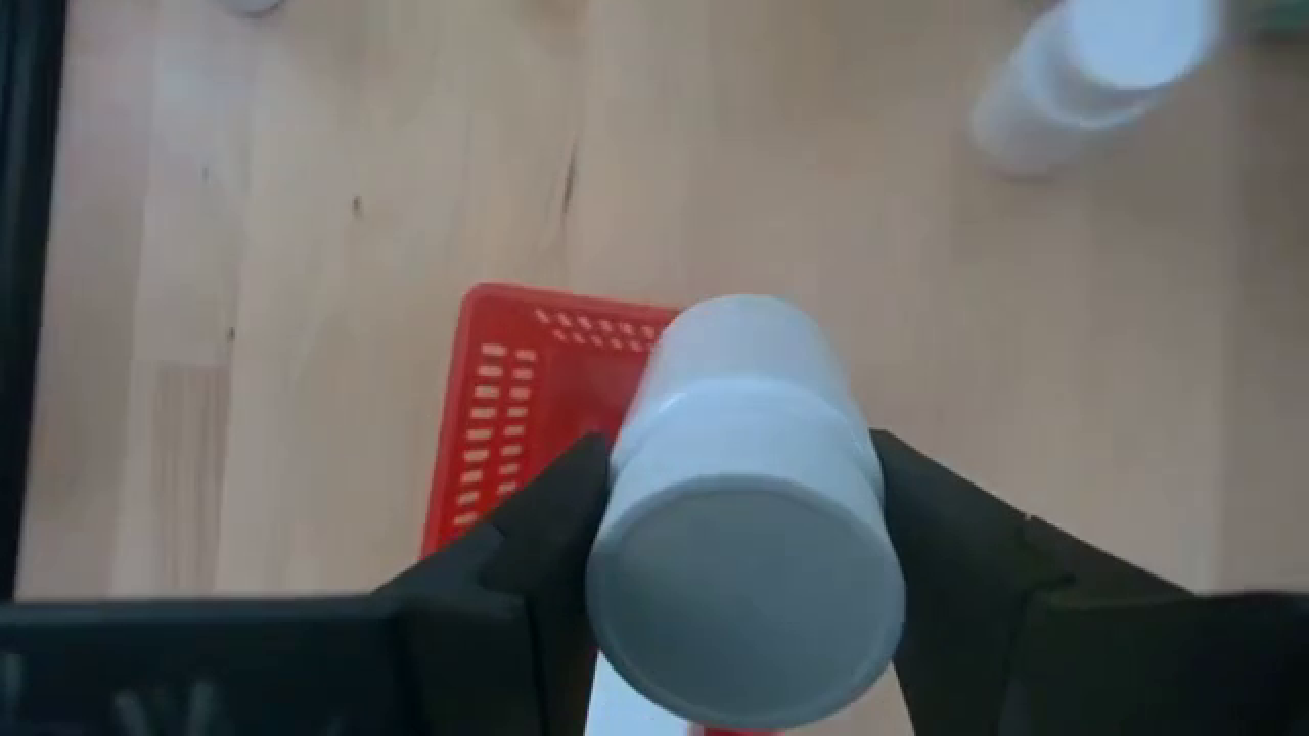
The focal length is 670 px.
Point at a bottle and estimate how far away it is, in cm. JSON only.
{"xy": [743, 571], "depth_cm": 7.4}
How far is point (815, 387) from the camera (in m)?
0.094
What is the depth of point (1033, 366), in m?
0.239
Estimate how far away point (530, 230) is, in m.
0.260
